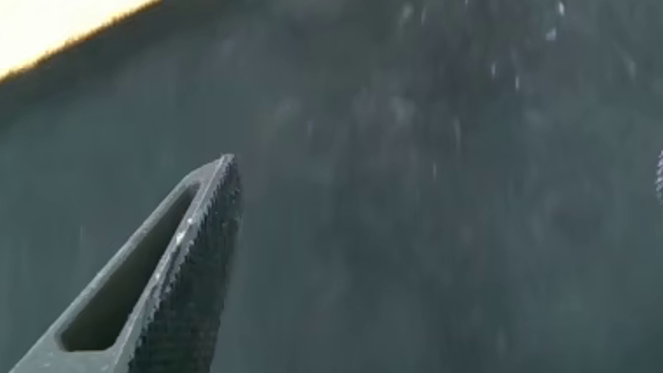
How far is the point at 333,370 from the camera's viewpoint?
279mm

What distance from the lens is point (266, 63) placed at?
303mm

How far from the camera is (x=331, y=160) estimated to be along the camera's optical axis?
295mm

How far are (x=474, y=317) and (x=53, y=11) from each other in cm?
25.0

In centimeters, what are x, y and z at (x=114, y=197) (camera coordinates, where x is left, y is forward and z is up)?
(10.8, 30.2, -0.5)

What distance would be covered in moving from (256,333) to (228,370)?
0.022 meters

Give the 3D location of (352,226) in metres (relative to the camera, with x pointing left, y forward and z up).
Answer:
(-0.012, 0.289, -0.020)

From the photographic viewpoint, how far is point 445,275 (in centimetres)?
28.3

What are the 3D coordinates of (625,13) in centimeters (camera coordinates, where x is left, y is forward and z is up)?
(-16.2, 29.2, 9.6)

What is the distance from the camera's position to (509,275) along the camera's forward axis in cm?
28.1

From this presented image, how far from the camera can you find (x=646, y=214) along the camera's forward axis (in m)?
0.281

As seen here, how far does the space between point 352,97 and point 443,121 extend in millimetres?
49

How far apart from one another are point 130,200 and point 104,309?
22.5 centimetres

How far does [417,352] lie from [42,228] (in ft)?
0.649

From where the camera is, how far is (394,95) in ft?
0.972

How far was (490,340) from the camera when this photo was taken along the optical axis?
278 millimetres

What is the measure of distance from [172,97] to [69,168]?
63mm

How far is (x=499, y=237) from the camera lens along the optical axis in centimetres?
28.3
